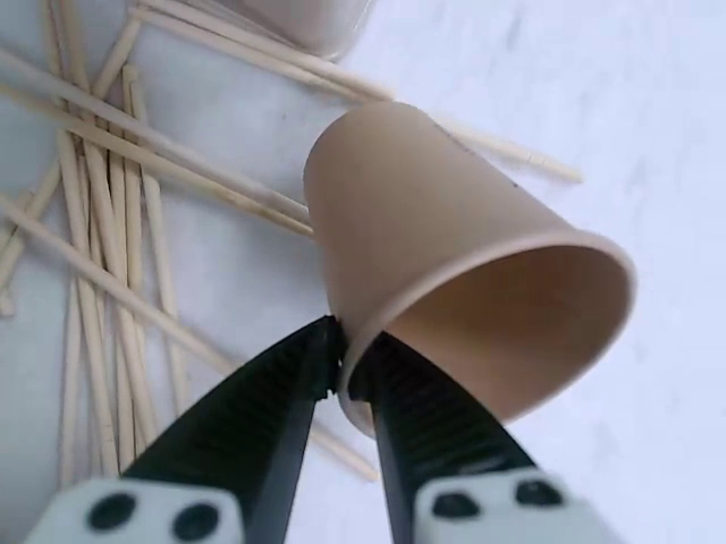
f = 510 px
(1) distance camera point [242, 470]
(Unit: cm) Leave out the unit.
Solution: 8.4
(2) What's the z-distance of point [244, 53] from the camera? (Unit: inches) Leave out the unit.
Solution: 8.2
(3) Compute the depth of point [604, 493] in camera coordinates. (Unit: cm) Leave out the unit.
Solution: 22.3
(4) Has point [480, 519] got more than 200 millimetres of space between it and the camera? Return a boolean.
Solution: false
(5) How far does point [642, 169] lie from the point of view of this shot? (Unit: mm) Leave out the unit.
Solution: 223
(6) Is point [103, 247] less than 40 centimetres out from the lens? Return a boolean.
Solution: true
